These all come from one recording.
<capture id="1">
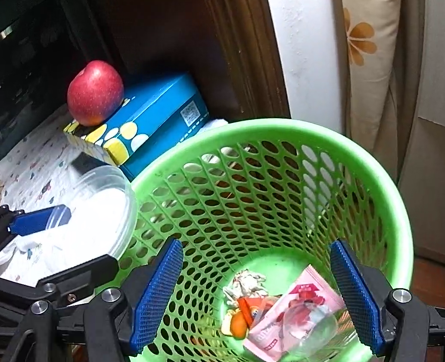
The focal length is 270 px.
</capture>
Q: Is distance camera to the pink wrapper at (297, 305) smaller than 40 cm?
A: Yes
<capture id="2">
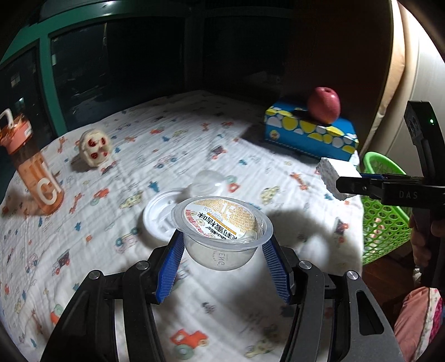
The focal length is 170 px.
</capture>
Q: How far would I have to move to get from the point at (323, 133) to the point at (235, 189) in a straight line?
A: I get 22.7 cm.
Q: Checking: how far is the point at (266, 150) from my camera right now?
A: It's roughly 37.9 cm from the lens.
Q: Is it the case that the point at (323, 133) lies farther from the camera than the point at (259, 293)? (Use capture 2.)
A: Yes
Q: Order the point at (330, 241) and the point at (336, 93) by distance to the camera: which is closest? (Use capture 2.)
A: The point at (330, 241) is closer to the camera.
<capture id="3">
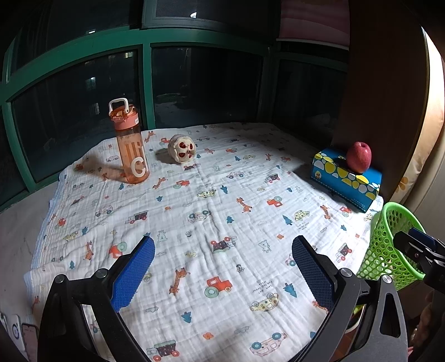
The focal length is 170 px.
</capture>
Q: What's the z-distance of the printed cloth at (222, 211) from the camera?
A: That's 37.6 cm.
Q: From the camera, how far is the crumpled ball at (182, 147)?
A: 48.8 cm, roughly.
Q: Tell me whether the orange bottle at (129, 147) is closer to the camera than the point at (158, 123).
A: Yes
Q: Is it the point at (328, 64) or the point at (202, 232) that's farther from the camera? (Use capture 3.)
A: the point at (328, 64)
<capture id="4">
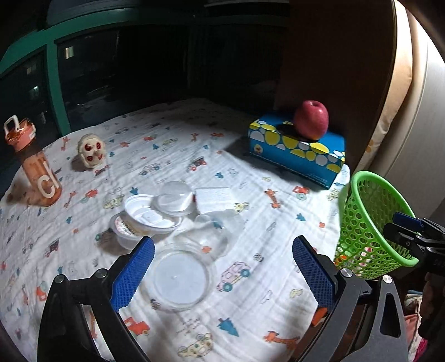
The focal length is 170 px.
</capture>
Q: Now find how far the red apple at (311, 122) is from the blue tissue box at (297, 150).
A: I get 6.5 cm.
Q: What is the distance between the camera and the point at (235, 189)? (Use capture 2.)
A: About 28.8 cm.
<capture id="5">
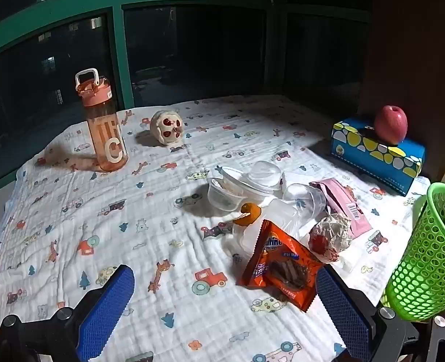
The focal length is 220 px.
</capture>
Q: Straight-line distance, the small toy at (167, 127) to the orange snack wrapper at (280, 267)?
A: My estimate is 41.5 cm.
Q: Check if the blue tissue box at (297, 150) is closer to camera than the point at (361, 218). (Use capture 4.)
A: No
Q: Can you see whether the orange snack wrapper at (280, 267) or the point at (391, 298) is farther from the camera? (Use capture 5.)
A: The point at (391, 298) sits farther back.
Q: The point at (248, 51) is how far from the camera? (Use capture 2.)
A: 51.0 cm or so.
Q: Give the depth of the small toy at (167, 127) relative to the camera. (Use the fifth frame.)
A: Close to 52.2 cm.
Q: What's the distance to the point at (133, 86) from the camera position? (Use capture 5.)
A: Close to 63.9 cm.
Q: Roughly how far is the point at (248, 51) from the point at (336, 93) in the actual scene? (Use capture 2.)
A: I get 38.4 cm.
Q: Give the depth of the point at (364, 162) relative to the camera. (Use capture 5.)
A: Approximately 43.4 cm.
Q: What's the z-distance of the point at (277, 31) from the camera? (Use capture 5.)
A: Roughly 77.6 cm.
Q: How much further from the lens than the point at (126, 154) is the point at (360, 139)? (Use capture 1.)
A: 31.7 cm more distance.
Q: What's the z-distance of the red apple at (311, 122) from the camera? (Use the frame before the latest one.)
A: Depth: 28.5 cm.
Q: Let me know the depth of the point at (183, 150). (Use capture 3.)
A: Maybe 49.0 cm.
